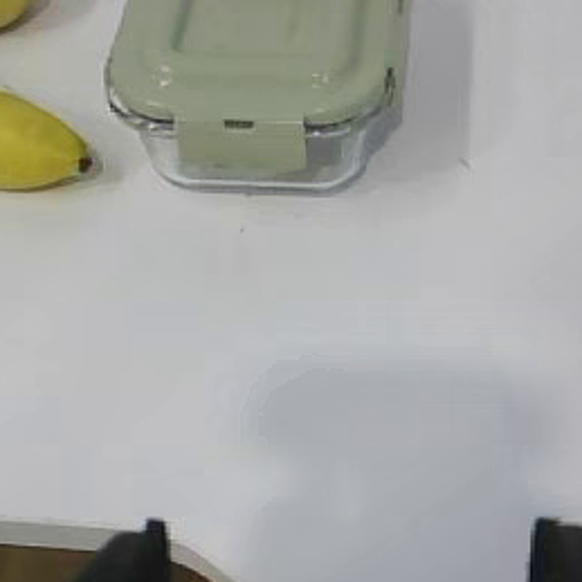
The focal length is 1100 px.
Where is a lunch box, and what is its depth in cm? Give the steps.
Position in the image: (264, 34)
Edges: (113, 40), (407, 40)
Size in pixels = 407 − 113 = 294 px
Actual size ≈ 10.9 cm
Depth = focal length × actual size ÷ size in pixels = 1100 × 10.9 ÷ 294 = 40.8 cm
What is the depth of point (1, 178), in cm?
43.5
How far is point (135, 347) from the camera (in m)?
0.400
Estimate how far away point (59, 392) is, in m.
0.389
